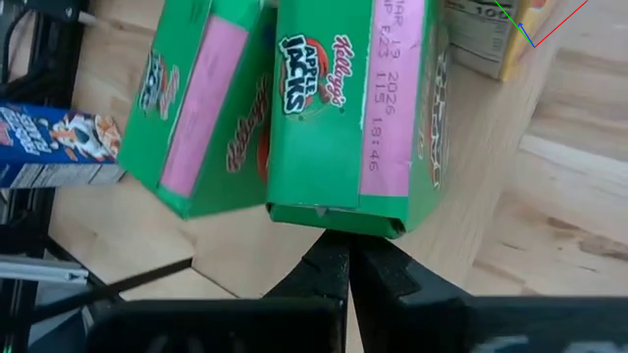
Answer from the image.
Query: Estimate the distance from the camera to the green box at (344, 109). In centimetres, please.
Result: 7.7 cm
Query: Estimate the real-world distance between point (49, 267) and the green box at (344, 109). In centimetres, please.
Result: 49.8 cm
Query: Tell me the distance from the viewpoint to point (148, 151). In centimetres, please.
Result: 10.6 cm
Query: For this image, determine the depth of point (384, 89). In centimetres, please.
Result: 7.5 cm
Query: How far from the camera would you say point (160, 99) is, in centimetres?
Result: 10.2 cm
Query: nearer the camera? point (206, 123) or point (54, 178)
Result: point (206, 123)
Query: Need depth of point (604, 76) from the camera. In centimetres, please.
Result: 18.6 cm
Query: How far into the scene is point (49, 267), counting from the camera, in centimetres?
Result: 40.3 cm
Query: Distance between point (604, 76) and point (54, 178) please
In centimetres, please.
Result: 45.5 cm
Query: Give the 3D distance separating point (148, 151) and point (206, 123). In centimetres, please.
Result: 2.6 cm
